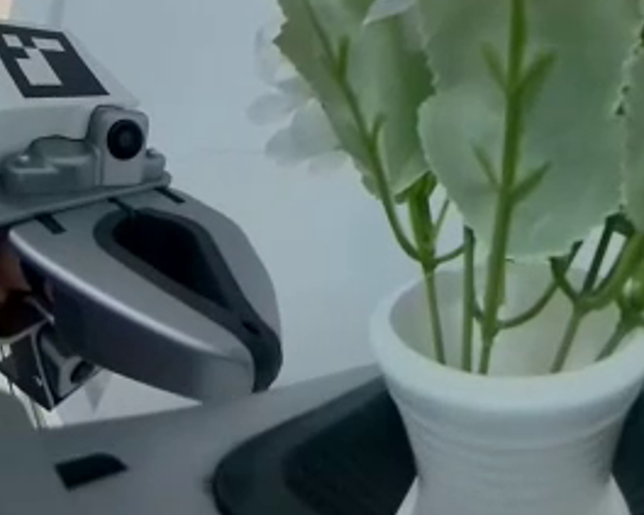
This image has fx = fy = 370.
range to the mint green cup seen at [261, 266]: can't see any mint green cup
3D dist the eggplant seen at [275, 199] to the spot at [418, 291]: no eggplant visible
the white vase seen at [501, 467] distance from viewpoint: 0.068 m
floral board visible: no
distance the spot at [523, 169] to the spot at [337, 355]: 0.414 m
